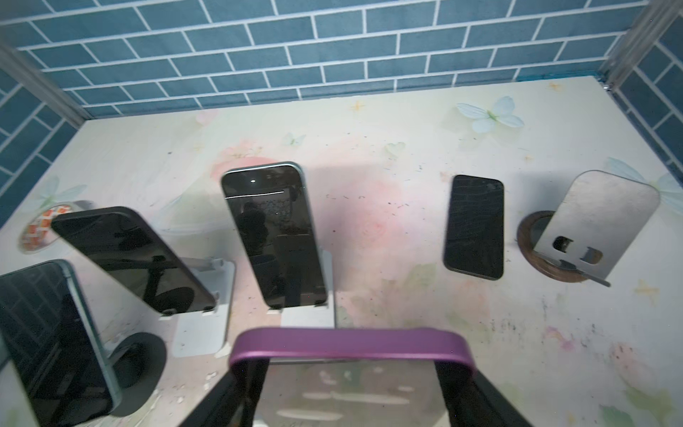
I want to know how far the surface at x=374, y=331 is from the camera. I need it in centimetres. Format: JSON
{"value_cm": 6.7}
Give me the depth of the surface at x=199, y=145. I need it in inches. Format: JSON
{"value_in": 19.3}
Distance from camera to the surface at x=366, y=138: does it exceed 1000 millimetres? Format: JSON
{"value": false}
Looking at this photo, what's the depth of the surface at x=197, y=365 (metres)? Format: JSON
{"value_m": 0.292}
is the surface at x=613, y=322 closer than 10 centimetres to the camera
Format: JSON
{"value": false}
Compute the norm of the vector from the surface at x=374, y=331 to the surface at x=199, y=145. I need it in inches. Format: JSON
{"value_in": 21.8}
